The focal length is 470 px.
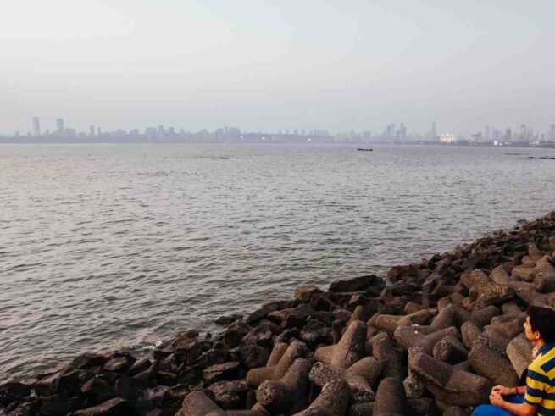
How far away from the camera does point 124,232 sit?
21787 millimetres

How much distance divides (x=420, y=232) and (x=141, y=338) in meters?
13.6

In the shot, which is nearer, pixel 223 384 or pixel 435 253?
pixel 223 384

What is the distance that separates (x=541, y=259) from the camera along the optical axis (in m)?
10.9

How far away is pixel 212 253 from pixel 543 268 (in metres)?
11.0

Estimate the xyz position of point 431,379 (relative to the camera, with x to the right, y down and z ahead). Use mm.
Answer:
(1715, 1908, 5011)

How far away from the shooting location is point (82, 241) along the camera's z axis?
67.0 ft

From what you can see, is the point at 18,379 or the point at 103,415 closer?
the point at 103,415

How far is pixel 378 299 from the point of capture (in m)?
10.4

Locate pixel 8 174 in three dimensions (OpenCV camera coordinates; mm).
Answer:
(-32400, -4023, 61857)

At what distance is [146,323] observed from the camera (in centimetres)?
1117

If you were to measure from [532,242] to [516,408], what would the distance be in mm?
13439

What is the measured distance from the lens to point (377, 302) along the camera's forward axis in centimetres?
1028

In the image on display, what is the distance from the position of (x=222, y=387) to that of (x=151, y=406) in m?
1.27

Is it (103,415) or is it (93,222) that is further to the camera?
(93,222)

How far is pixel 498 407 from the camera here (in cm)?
401

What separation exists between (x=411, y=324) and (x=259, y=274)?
283 inches

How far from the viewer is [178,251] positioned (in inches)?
697

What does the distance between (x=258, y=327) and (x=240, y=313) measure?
212 cm

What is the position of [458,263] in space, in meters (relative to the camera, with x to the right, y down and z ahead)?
(5.39, 1.67, 13.29)

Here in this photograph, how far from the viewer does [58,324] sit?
37.6 ft

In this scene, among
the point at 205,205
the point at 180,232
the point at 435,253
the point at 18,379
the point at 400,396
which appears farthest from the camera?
the point at 205,205

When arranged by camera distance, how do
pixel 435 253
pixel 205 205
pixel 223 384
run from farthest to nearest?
pixel 205 205
pixel 435 253
pixel 223 384
